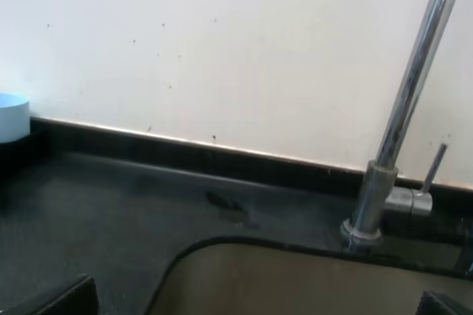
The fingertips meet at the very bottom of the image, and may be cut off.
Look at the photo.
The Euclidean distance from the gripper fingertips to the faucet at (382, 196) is 335 millimeters.
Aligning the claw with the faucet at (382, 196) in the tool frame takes 146 millimeters right and 123 millimeters down.
